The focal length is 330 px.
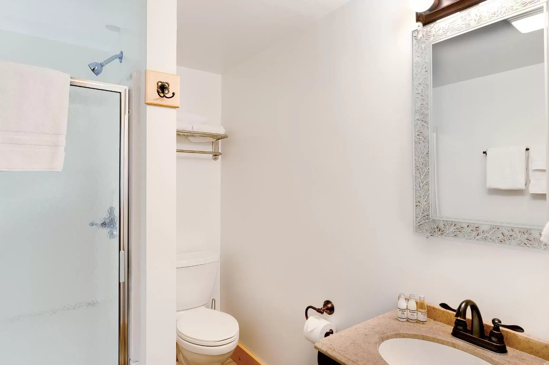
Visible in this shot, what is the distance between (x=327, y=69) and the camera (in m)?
1.89

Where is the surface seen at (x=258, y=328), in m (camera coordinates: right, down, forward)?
(-0.11, 1.07, 2.43)

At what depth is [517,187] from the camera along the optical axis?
1.14 metres

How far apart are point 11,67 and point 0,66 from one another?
29mm

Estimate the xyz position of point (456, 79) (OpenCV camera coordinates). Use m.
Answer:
(0.72, -0.41, 1.31)

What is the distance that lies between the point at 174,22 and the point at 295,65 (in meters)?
0.91

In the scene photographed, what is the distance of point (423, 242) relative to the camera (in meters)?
1.42

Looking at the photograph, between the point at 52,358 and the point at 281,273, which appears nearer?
the point at 52,358

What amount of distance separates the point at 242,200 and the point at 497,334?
1.87m

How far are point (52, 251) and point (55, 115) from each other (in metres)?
0.68

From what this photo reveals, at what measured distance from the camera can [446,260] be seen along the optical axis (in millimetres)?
1344

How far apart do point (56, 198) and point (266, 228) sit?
1289 mm

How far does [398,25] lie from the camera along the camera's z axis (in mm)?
1521

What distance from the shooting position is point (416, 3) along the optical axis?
1346 millimetres

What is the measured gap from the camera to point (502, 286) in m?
1.18

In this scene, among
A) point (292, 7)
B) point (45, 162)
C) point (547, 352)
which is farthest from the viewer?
point (292, 7)

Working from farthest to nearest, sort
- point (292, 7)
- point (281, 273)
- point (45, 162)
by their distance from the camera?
1. point (281, 273)
2. point (292, 7)
3. point (45, 162)

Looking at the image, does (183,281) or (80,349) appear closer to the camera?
(80,349)

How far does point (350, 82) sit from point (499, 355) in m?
1.33

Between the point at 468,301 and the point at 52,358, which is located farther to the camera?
the point at 52,358

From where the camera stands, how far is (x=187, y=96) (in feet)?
9.07

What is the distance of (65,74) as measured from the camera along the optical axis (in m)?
1.32

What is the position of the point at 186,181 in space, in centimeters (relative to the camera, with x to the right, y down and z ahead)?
(-73, -1, 275)
